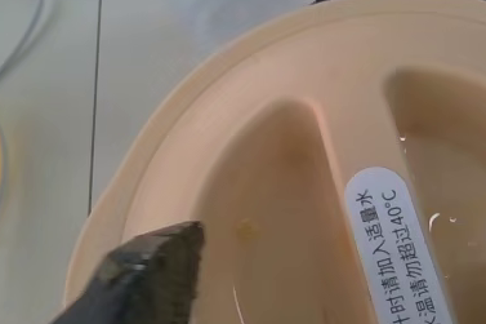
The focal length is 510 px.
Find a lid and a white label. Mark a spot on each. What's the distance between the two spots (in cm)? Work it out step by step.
Lid: pixel (371, 129), depth ≈ 11.0 cm
White label: pixel (404, 282), depth ≈ 9.5 cm
Difference in the image plane ≈ 3.1 cm
Depth difference = 11.0 − 9.5 = 1.5 cm
Straight-line distance = √(difference in the image plane² + depth difference²) = √(3.1² + 1.5²) = 3.4 cm
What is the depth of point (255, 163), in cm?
12.3
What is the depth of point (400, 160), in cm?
10.5
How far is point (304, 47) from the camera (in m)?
0.12
